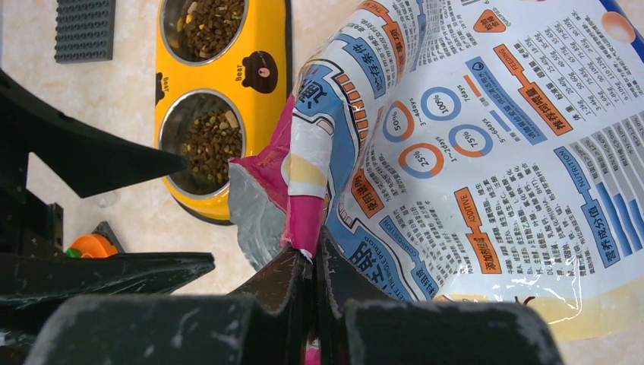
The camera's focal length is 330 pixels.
<question>Distance of the point at column 227, row 94 from the lens?
A) 16 inches B) 30 inches</question>
<answer>A)</answer>
<question>Does the point at column 254, row 39 lie farther from the camera than the point at column 278, row 294?
A) Yes B) No</question>
<answer>A)</answer>
<question>How far back from the lens is the point at column 588, row 309?
A) 12 inches B) 5 inches C) 7 inches D) 3 inches</question>
<answer>C)</answer>
<question>Is the point at column 11, row 194 out past 4.1 inches from the camera?
A) Yes B) No</question>
<answer>A)</answer>
<question>How much distance separates the camera from the point at column 295, row 167? Give it in inches. Roughly is fine.</question>
<answer>5 inches</answer>
<question>Tell me the distance from the viewpoint to the point at column 268, row 172.
A) 7 inches B) 15 inches</question>
<answer>A)</answer>
